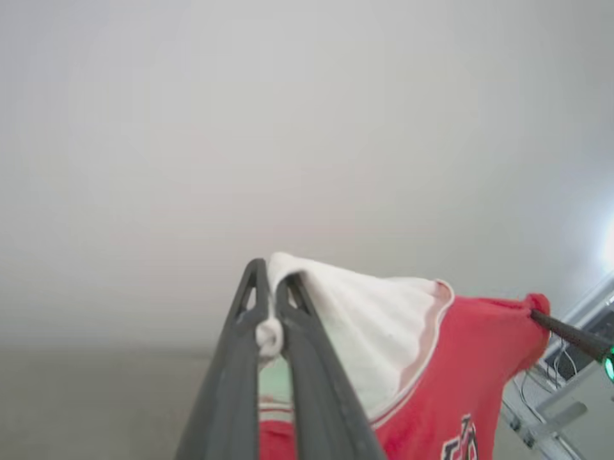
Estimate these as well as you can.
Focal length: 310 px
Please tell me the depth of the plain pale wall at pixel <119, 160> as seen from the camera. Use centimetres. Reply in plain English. The depth of the plain pale wall at pixel <119, 160> is 29.1 centimetres.
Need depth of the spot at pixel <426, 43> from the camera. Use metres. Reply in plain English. Looking through the camera, the spot at pixel <426, 43> is about 0.371 metres away.
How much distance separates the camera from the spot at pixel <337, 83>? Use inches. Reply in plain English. The camera is separated from the spot at pixel <337, 83> by 13.7 inches.
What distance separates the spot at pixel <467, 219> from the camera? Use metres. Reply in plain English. The spot at pixel <467, 219> appears at a camera distance of 0.569 metres.
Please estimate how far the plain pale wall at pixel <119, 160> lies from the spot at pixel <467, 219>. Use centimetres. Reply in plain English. The real-world distance between the plain pale wall at pixel <119, 160> and the spot at pixel <467, 219> is approximately 53.7 centimetres.
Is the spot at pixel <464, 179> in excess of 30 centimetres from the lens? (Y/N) Y
